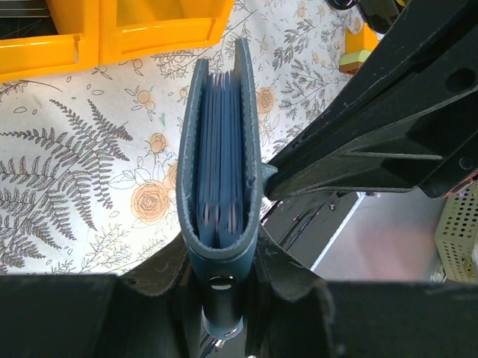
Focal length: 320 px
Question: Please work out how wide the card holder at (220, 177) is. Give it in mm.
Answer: 20 mm.

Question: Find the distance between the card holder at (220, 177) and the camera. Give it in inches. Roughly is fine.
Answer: 3 in.

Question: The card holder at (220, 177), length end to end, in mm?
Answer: 89 mm.

